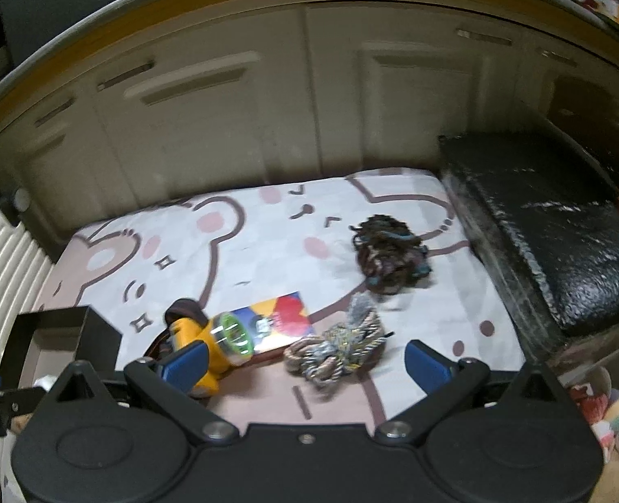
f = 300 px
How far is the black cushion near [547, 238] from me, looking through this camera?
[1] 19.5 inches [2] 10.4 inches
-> [2]
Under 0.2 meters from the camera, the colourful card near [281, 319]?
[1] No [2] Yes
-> [1]
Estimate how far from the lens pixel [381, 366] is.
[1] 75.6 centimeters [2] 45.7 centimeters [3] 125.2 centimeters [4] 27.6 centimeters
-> [4]
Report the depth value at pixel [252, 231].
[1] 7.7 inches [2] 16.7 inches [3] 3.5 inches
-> [2]
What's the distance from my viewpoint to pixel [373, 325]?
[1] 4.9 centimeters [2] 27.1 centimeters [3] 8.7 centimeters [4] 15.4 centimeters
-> [2]
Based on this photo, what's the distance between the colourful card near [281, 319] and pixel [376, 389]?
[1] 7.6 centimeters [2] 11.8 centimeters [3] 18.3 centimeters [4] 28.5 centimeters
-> [2]
